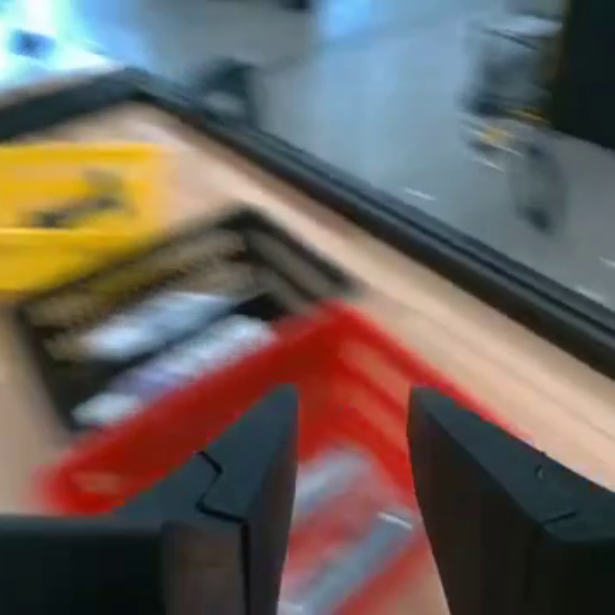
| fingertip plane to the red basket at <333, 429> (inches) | 6 |
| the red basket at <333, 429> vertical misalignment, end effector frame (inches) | down: 4 |
